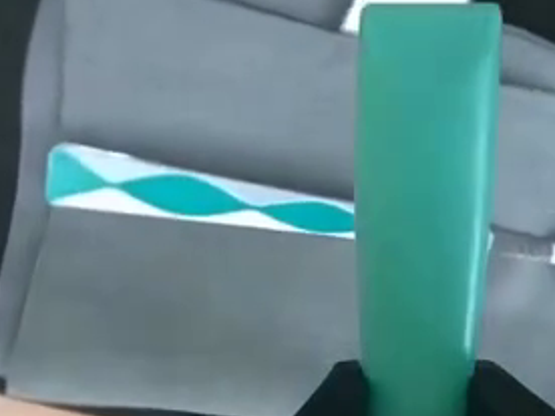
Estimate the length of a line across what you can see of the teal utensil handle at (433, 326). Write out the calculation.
Actual span ≈ 1.6 cm
Edges: (360, 325), (479, 328)
Apparent span = √((479 − 360)² + (328 − 325)²) = 119 px
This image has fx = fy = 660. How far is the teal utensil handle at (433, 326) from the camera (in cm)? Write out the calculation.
Depth = focal length × actual span / apparent span = 660 × 1.6 / 119 = 8.9 cm
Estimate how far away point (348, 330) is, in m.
0.215
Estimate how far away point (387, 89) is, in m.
0.076
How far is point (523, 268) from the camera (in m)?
0.217
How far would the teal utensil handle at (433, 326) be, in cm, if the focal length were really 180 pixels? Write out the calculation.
Depth = focal length × actual span / apparent span = 180 × 1.6 / 119 = 2.4 cm
